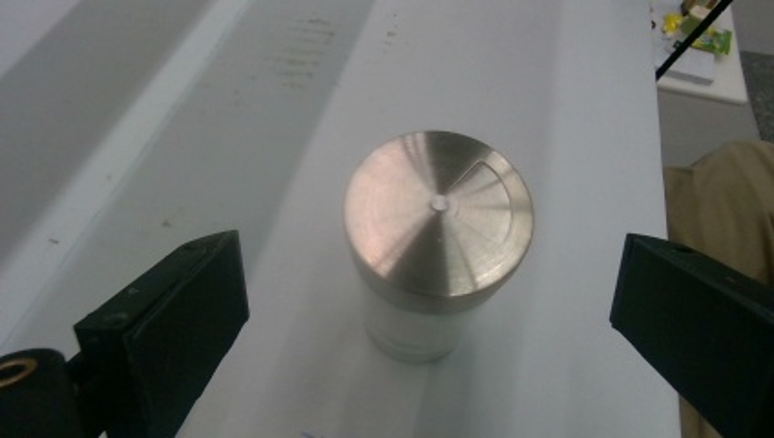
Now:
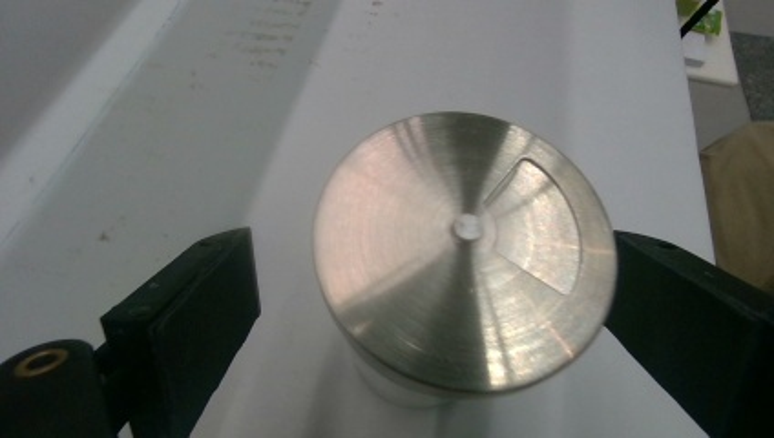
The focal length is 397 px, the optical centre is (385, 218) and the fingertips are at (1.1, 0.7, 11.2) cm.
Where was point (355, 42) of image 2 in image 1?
[372, 67]
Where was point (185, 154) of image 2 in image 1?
[230, 158]
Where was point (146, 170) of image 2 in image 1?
[199, 171]
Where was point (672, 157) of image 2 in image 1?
[636, 164]
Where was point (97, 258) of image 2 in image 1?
[161, 240]
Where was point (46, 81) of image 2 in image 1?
[117, 97]
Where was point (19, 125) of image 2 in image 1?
[96, 132]
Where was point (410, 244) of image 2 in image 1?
[403, 212]
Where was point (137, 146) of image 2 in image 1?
[191, 151]
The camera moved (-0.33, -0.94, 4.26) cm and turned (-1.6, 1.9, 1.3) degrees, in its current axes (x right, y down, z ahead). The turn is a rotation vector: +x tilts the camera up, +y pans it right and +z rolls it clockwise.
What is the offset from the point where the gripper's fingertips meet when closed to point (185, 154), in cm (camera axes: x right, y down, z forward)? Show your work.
Same point in image 1: (230, 158)
Lens distortion: small
Without the rotation = (230, 158) rotated by (1.6, -1.9, -1.3) degrees = (212, 149)
Shift in x = 212 - 185 = 27 px
Pixels from centre = 212 - 385 = -173 px
Depth = (focal length * move right - pixels from centre * move ahead) / shift = (397 * (-0.33) - (-173) * 4.26) / 27 = (-131.01 - (-736.98)) / 27 = 605.97 / 27 = 22.4 cm
Right of the camera = (x - centre x) * depth / focal length = (185 - 385) * 22.4 / 397 = -11.3 cm
Down from the camera = (y - centre y) * depth / focal length = (154 - 218) * 22.4 / 397 = -3.6 cm
From the fingertips = (right, down, depth) - fingertips = (-11.3, -3.6, 22.4) - (1.1, 0.7, 11.2) = (-12.4, -4.3, 11.2) cm
Between the fingers? no
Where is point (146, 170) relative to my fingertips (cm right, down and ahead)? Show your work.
Same point in image 1: (199, 171)
Lens distortion: small
Without the rotation = (199, 171) rotated by (1.6, -1.9, -1.3) degrees = (181, 163)
Shift in x = 181 - 146 = 35 px
Pixels from centre = 181 - 385 = -204 px
Depth = (focal length * move right - pixels from centre * move ahead) / shift = (397 * (-0.33) - (-204) * 4.26) / 35 = (-131.01 - (-869.04)) / 35 = 738.03 / 35 = 21.1 cm
Right of the camera = (x - centre x) * depth / focal length = (146 - 385) * 21.1 / 397 = -12.7 cm
Down from the camera = (y - centre y) * depth / focal length = (170 - 218) * 21.1 / 397 = -2.6 cm
From the fingertips = (right, down, depth) - fingertips = (-12.7, -2.6, 21.1) - (1.1, 0.7, 11.2) = (-13.8, -3.3, 9.9) cm
Between the fingers? no
